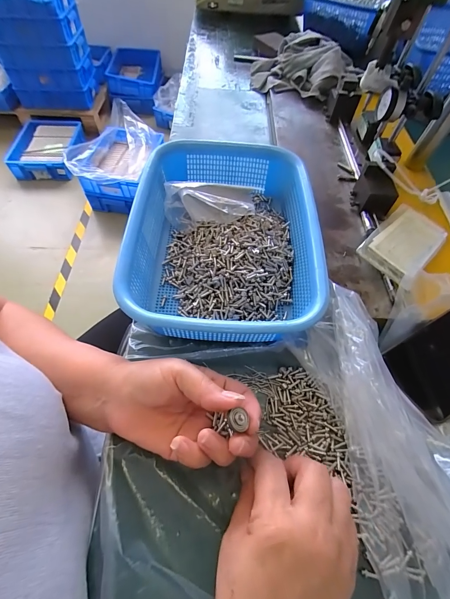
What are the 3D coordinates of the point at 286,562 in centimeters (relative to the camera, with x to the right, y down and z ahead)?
(3.7, 15.7, 17.6)

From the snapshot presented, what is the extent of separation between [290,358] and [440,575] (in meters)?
0.20

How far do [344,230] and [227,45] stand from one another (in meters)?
0.71

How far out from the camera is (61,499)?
0.678 ft

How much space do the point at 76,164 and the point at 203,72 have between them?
903mm

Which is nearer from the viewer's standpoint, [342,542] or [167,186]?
[342,542]

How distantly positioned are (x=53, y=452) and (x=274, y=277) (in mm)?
269

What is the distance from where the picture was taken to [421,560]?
0.24 metres

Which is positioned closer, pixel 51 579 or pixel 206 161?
pixel 51 579

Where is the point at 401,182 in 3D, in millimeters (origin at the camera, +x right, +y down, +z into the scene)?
(255, -169, 425)

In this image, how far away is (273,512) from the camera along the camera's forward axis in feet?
0.63

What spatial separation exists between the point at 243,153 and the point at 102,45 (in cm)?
249.7

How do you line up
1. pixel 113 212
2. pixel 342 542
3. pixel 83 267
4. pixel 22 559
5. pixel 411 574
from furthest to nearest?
pixel 113 212 > pixel 83 267 > pixel 411 574 > pixel 342 542 > pixel 22 559

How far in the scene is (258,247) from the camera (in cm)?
35.5

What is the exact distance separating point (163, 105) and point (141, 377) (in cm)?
222.8

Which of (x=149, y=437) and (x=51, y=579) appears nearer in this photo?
(x=51, y=579)

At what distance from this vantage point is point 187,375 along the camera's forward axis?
0.786ft

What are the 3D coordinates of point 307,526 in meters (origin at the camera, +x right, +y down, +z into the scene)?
(0.053, 0.146, 0.190)

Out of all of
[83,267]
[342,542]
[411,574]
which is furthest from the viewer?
[83,267]

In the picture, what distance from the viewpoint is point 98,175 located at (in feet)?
4.47

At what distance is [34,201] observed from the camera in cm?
167.1

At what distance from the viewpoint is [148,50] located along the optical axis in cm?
214.2

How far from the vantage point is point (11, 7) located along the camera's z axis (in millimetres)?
1660
